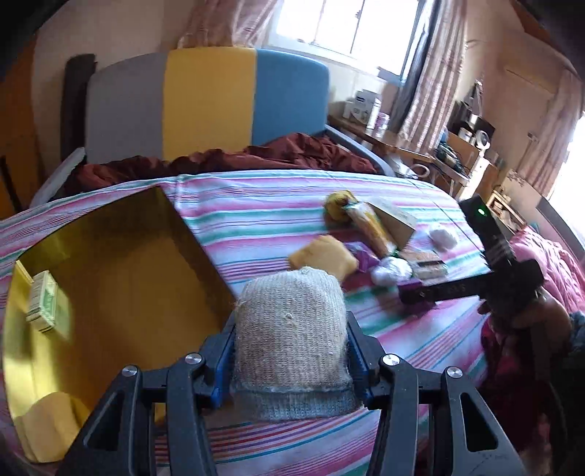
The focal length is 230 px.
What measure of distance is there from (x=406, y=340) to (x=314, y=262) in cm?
15.3

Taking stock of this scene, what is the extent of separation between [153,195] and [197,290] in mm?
164

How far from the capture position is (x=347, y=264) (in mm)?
259

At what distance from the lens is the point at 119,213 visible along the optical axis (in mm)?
252

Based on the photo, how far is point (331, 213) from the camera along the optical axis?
372mm

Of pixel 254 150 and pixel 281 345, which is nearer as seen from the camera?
pixel 281 345

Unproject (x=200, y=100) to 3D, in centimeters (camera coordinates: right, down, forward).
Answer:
(-36.5, -62.7, 69.5)

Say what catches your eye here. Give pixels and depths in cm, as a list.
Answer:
- open yellow box (121, 256): 24.3 cm
- beige knitted pouch (291, 322): 9.5 cm

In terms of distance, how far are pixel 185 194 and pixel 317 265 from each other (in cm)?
27.7

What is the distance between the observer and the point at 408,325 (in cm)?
25.5

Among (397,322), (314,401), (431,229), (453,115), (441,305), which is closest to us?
(314,401)

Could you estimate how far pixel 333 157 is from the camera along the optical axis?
0.748 metres

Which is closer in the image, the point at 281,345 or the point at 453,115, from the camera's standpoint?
the point at 281,345

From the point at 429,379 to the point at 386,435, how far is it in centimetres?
3.6

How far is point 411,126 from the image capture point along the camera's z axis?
1.327m

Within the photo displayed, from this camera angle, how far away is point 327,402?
7.9 centimetres

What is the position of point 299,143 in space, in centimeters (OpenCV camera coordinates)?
(2.9, -35.5, 64.6)

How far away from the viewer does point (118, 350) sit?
165 mm
